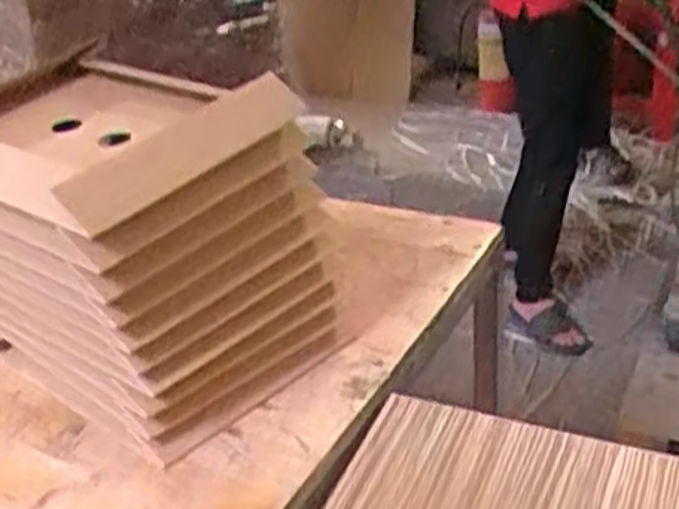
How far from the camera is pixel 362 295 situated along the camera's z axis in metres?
1.06

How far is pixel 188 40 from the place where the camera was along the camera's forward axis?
8.629 ft

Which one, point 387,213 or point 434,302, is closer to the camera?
point 434,302

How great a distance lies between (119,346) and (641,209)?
7.544 feet

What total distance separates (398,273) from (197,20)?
1.78 m

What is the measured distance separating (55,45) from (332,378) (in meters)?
1.61

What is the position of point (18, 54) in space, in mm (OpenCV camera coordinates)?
(-760, -474, 2231)

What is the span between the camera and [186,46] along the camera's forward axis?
2624mm

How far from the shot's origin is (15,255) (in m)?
0.79

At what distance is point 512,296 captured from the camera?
2.52 metres

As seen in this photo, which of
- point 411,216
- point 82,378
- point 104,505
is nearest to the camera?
point 104,505

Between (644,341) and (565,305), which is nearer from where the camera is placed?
(644,341)

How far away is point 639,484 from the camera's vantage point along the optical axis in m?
0.75

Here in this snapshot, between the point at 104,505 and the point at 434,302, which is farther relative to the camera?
the point at 434,302

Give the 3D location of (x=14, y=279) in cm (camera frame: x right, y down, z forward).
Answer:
(-28.4, 2.1, 82.1)

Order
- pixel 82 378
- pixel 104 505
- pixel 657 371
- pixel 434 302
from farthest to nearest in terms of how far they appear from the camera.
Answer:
pixel 657 371 > pixel 434 302 > pixel 82 378 > pixel 104 505

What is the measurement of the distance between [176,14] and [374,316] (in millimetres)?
1889

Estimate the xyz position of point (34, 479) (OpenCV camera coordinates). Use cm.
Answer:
(-25.7, 19.0, 79.2)

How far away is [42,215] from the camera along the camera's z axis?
72.9cm

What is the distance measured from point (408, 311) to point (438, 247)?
0.458 ft

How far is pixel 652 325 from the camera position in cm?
216.0

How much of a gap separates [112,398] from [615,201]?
2.27 m

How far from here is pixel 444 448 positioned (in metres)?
0.81
